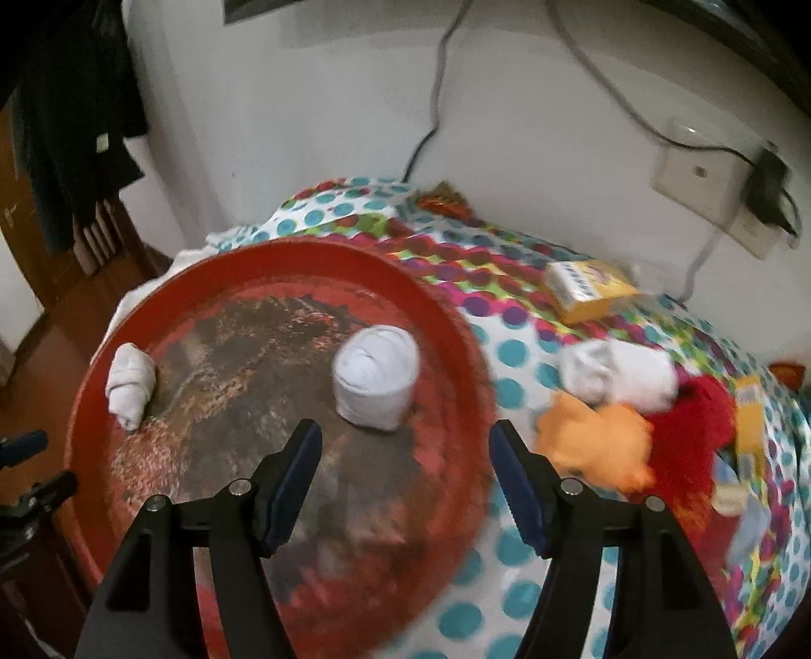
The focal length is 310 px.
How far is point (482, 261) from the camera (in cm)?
29.2
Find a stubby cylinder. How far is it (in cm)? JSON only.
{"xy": [376, 376], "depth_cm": 16.1}
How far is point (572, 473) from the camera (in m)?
0.163
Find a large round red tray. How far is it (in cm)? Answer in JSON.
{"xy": [451, 355], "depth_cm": 20.0}
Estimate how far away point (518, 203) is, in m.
0.317
